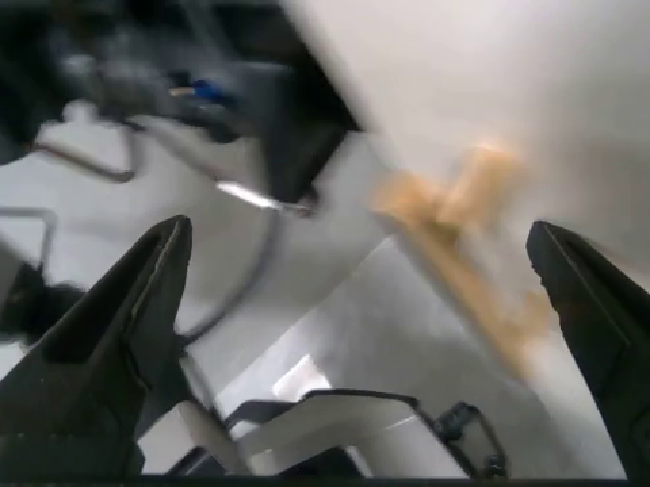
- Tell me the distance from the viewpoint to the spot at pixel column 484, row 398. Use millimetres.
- 737 mm or so.
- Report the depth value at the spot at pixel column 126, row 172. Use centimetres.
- Approximately 63.3 cm.
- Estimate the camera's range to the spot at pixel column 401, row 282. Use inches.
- I'd say 35.8 in.
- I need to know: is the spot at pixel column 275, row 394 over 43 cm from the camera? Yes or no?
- Yes
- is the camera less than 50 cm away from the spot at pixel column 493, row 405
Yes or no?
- No
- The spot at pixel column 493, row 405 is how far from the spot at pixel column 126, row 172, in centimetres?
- 67.7 cm
